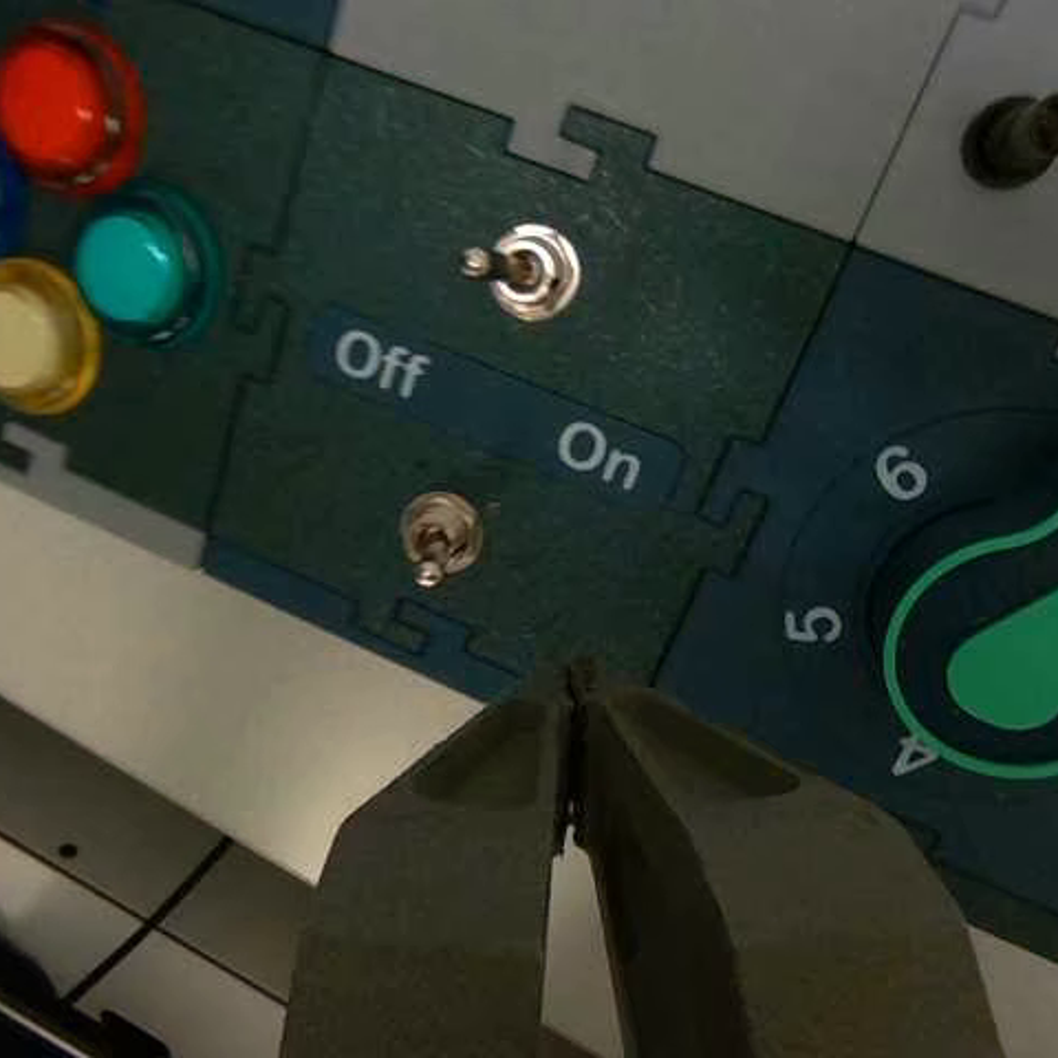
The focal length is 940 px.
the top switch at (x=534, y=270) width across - 0.017 metres
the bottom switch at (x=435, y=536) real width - 0.017 metres
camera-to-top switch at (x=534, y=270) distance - 0.169 metres
